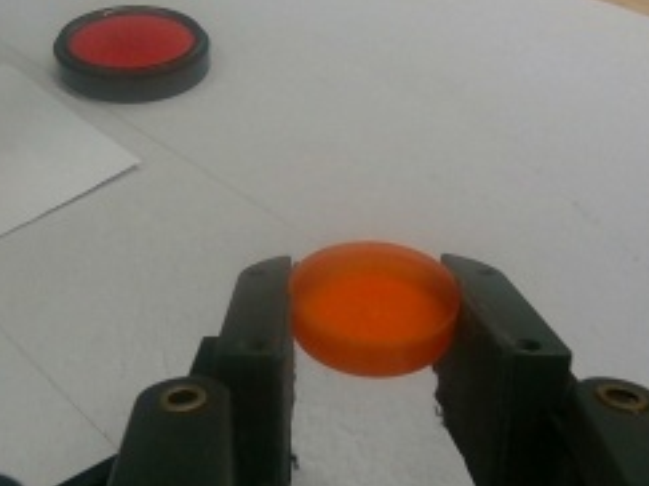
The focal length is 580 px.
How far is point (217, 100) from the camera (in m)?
0.256
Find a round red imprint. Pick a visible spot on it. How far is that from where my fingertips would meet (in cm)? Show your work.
Where the fingertips would meet: pixel (360, 305), depth ≈ 11.2 cm
Round red imprint: pixel (129, 41), depth ≈ 26.3 cm
Forward = object depth - fingertip depth = 26.3 - 11.2 = 15.1 cm
Right of the fingertips ≈ -9.3 cm
Down from the fingertips ≈ -11.1 cm
Straight-line distance = sqrt(forward^2 + right^2 + down^2) = sqrt(15.1^2 + (-9.3)^2 + (-11.1)^2) = 20.9 cm
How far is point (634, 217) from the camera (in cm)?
22.0
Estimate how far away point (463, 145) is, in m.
0.245
